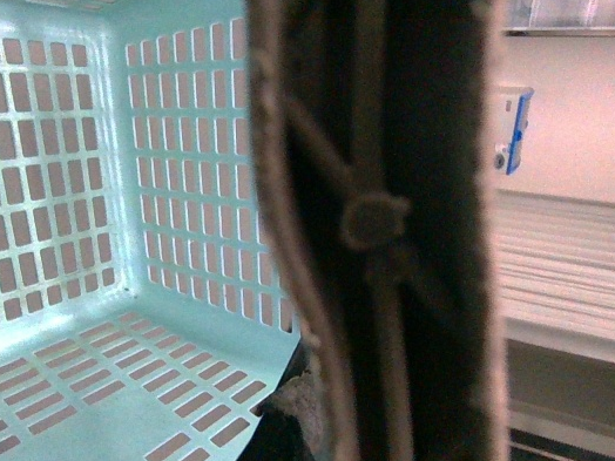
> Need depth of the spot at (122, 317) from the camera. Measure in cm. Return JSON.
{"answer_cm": 33.3}
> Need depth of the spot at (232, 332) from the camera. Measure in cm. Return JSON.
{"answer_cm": 30.4}
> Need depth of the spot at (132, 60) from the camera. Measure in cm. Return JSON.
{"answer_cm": 29.3}
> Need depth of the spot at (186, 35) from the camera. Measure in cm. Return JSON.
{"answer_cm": 26.5}
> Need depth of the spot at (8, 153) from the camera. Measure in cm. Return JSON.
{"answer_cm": 26.7}
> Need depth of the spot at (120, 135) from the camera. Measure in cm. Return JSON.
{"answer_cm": 31.5}
